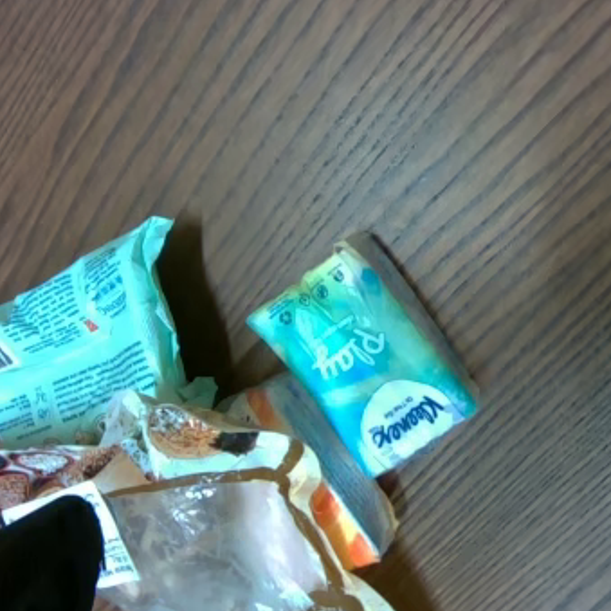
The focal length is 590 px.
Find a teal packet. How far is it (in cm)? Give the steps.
Location: (346, 327)
Edge pixels: (305, 274), (434, 438)
Size in pixels = √((434 − 305)² + (438 − 274)²) = 209 px
True size ≈ 7.2 cm
Depth = focal length × true size / size in pixels = 590 × 7.2 / 209 = 20.3 cm
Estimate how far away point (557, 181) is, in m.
0.20
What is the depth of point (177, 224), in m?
0.23
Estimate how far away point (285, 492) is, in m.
0.20
